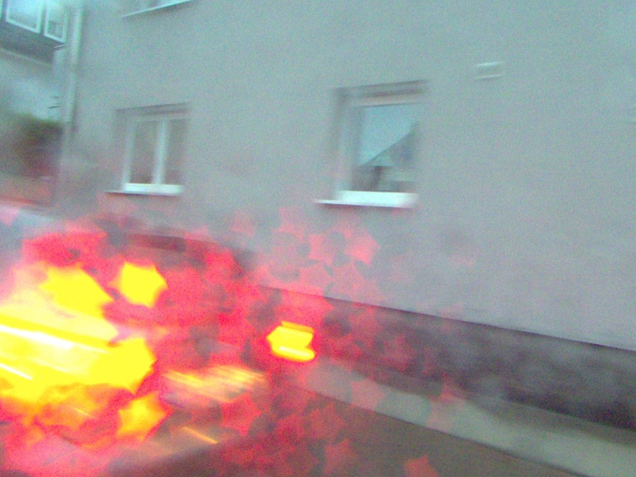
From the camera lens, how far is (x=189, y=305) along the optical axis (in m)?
2.97

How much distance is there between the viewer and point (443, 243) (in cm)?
556

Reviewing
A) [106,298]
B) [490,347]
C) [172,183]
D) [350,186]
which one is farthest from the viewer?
[172,183]

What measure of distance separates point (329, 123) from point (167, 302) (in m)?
4.11

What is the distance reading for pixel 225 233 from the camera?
776cm

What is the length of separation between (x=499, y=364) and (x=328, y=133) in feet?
11.2

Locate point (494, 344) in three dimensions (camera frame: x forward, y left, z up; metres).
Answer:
(4.37, -1.43, -0.83)

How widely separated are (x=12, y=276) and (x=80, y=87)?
918cm

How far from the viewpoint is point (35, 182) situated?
10364 millimetres

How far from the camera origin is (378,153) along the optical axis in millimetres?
6663

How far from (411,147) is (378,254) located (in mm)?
1166

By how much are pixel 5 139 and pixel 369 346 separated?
773cm

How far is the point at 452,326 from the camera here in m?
5.03

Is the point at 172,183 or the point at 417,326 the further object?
the point at 172,183

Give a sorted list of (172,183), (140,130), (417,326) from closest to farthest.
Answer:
(417,326) → (172,183) → (140,130)

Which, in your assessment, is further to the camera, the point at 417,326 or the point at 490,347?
the point at 417,326

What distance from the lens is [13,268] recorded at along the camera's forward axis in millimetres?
2251

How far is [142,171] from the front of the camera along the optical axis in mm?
9913

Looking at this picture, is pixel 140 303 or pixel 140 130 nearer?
pixel 140 303

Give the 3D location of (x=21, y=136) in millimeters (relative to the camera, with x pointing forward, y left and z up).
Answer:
(10011, 4844, 1605)

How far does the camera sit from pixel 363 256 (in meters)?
6.18

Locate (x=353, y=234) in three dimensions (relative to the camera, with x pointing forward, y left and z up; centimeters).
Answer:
(632, -42, 4)

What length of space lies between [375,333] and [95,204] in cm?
646
